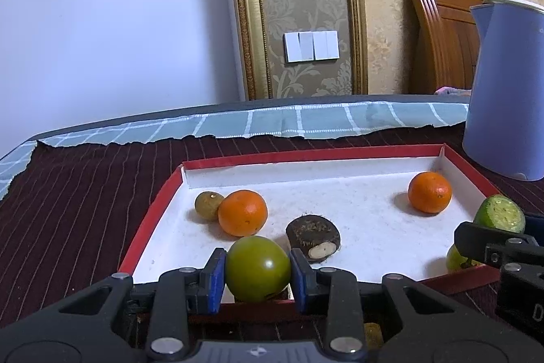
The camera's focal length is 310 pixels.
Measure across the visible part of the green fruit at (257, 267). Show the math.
Physical span ≈ 3.1 cm
Endpoints: (257, 235), (257, 301)
Apparent span = 301 − 235 = 66 px
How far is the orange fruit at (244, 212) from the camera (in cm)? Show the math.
Physical span ≈ 4.2 cm
Endpoints: (218, 218), (266, 208)
Apparent span = √((266 − 218)² + (218 − 208)²) = 49 px
Distance = focal length × physical span / apparent span = 310 × 4.2 / 49 = 26.6 cm
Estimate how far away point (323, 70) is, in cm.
88.9
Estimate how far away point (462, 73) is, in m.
0.915
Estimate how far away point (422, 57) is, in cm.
92.0
